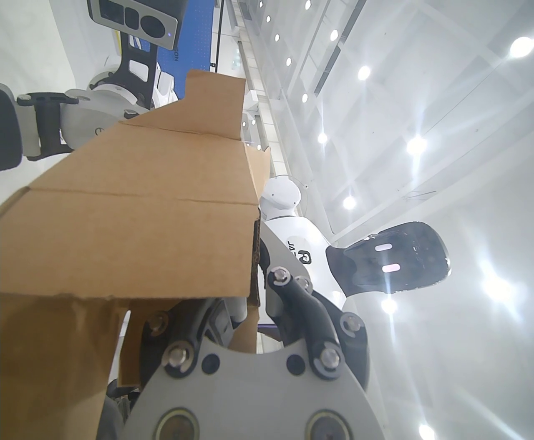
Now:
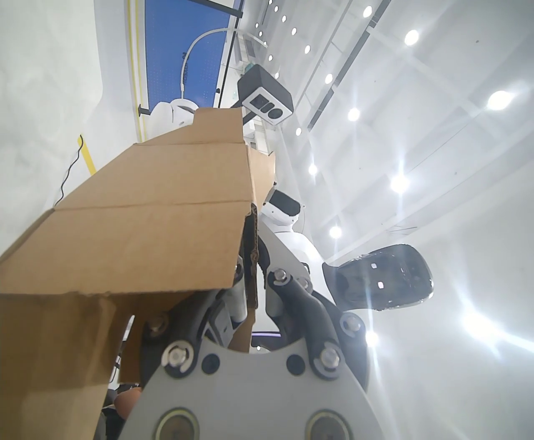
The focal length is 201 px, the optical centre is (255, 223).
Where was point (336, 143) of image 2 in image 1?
[346, 106]
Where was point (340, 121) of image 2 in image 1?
[349, 82]
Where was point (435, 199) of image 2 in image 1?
[455, 161]
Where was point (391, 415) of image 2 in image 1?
[409, 378]
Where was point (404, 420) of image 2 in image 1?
[423, 383]
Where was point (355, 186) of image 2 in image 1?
[368, 153]
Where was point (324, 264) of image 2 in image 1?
[329, 248]
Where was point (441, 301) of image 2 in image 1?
[460, 268]
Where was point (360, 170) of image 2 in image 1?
[373, 134]
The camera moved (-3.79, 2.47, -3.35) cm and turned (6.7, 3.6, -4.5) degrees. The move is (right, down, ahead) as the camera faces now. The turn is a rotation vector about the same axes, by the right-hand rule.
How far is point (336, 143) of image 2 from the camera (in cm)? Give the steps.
Same point in image 1: (346, 106)
Lens distortion: small
Corrected for the turn = (346, 106) rotated by (-6.7, -3.6, 4.5) degrees = (334, 144)
Disparity in x = 334 − 336 = -2 px, too small to triangulate
Estimated depth ≈ 474.9 cm
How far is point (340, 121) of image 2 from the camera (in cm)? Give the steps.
Same point in image 1: (349, 82)
Lens distortion: too large to triangulate
Estimated depth ≈ 462.6 cm
